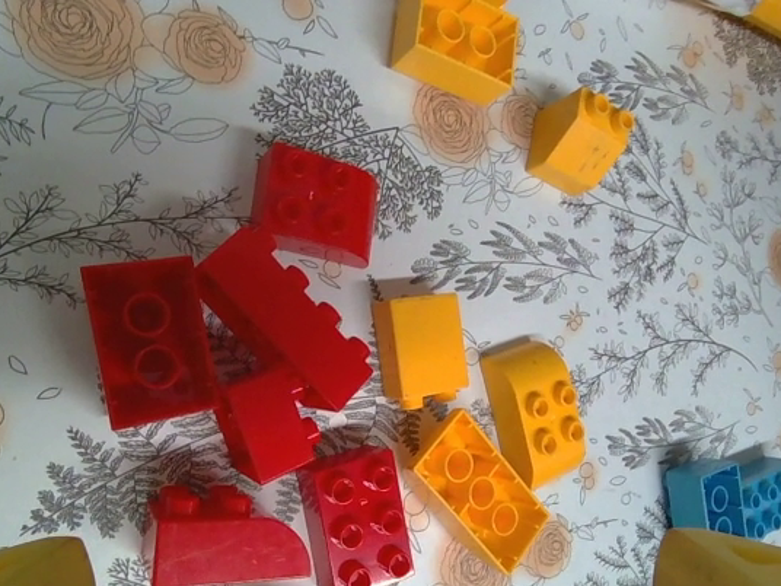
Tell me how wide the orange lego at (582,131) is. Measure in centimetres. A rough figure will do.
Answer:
approx. 4 cm
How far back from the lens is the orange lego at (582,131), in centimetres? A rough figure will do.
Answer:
approx. 25 cm
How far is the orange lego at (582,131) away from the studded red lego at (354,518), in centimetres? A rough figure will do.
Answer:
approx. 19 cm
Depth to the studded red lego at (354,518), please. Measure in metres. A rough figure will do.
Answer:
approx. 0.20 m
